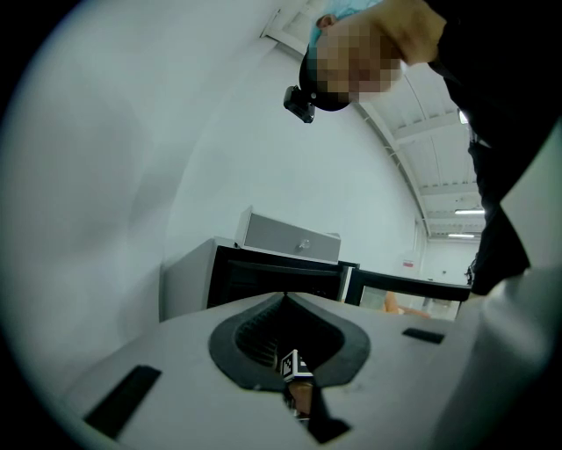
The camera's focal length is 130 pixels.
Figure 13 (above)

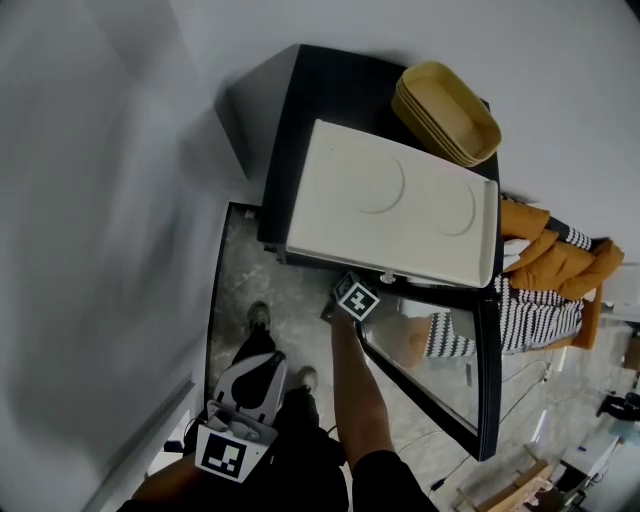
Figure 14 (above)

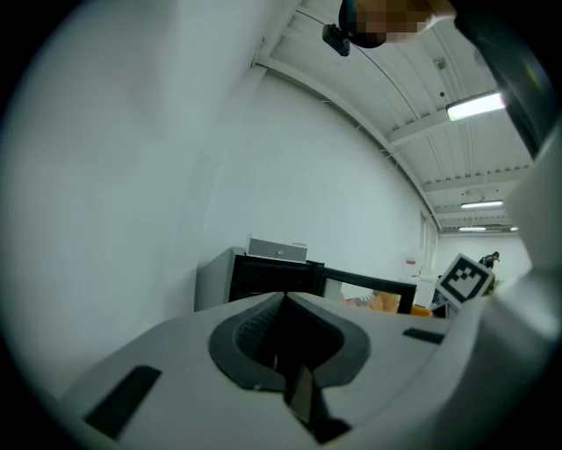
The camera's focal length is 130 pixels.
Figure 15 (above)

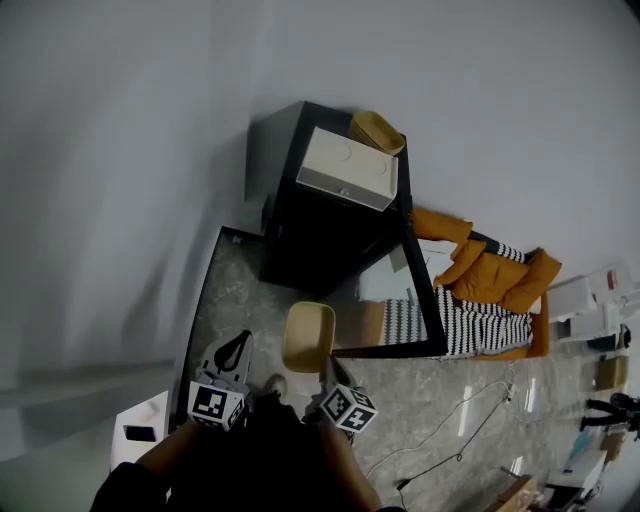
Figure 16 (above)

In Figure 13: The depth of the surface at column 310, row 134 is 73 centimetres.
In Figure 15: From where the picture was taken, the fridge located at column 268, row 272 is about 52 centimetres away.
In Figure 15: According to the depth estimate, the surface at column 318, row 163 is 108 centimetres from the camera.
